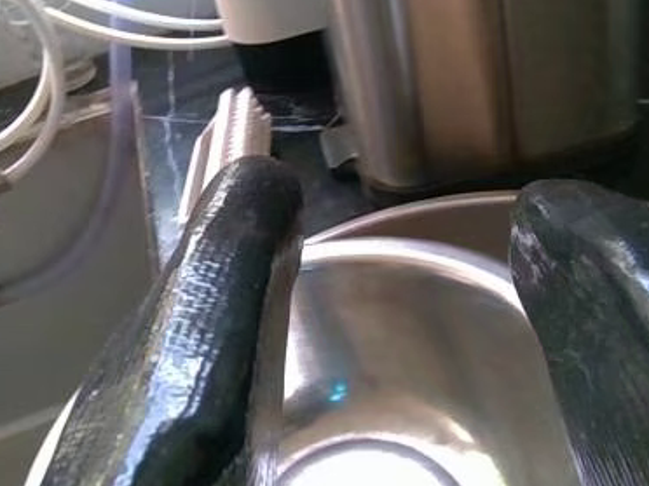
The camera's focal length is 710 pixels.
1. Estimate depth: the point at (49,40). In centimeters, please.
Roughly 30.5 cm
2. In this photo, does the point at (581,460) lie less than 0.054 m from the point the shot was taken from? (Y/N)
N
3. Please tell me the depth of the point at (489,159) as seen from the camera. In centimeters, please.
Roughly 25.7 cm
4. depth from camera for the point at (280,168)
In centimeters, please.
Roughly 9.5 cm
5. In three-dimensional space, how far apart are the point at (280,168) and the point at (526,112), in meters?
Roughly 0.173 m
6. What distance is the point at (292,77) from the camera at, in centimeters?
Roughly 36.4 cm
